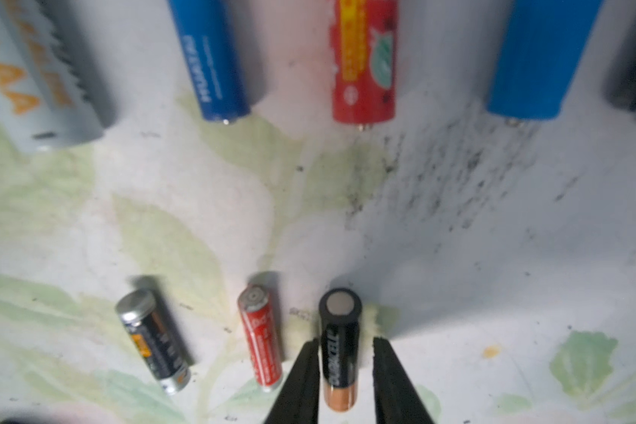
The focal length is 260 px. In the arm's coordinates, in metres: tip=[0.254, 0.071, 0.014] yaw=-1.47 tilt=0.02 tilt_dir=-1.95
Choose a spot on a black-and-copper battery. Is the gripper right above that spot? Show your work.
Black-and-copper battery: pixel (338, 316)
Spot straight below the gripper: (340, 349)
Offset right in the picture ≈ -0.002 m
Offset up in the picture ≈ 0.024 m
Picture right, in the arm's axes = (cos(yaw), sin(yaw)) = (cos(-1.47), sin(-1.47)) = (0.101, -0.995)
Picture up, in the arm's axes = (-sin(yaw), cos(yaw)) = (0.995, 0.101)
Move = offset right * picture right + offset up * picture up = -0.002 * (0.101, -0.995) + 0.024 * (0.995, 0.101) = (0.024, 0.004) m
Goal = tip + move = (0.254, 0.071) + (0.024, 0.004) = (0.278, 0.075) m
Distance to move = sqrt(0.024^2 + 0.004^2) = 0.024 m
Lined up (within 0.02 m)? 0.024 >= 0.02, so no
